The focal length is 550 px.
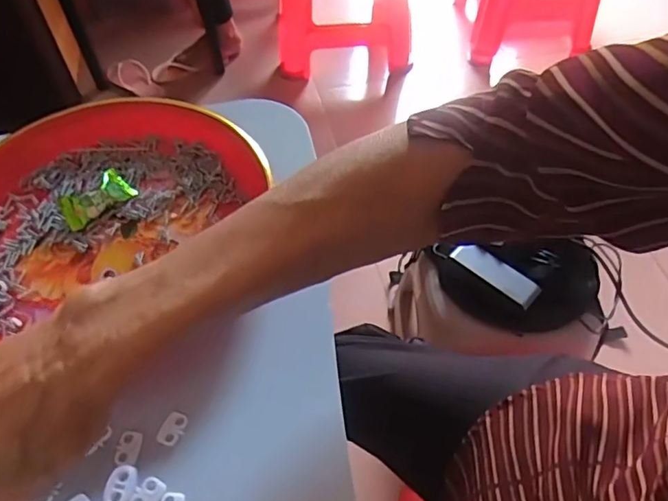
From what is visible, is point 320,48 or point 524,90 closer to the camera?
point 524,90

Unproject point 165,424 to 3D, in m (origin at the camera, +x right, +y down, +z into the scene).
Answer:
(-0.094, 0.097, 0.302)

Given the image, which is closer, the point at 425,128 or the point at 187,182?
the point at 425,128

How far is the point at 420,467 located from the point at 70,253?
357 millimetres

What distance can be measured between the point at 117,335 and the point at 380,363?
1.240 feet

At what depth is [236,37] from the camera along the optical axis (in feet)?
5.669

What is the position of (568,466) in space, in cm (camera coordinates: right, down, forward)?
(17.5, 16.1, 40.7)

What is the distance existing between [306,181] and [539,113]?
0.110 meters

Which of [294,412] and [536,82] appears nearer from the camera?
[536,82]

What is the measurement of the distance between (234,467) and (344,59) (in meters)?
1.535

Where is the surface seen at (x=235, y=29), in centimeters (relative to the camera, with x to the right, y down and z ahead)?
(-31.1, -69.5, 172.1)

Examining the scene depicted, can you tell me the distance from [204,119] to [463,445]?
348 millimetres

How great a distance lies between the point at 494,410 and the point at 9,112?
160.4cm

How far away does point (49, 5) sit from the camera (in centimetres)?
151.1

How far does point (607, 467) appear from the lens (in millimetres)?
400

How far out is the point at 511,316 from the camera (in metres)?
0.781

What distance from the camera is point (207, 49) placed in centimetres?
170.9

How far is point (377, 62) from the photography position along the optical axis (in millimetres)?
1685

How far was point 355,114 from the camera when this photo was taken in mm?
1748

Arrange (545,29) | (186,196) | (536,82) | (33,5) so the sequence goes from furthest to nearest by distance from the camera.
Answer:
(545,29) → (33,5) → (186,196) → (536,82)

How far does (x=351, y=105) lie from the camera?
1.743m

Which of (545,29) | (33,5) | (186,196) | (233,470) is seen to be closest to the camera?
(233,470)

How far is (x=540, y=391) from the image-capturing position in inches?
18.47
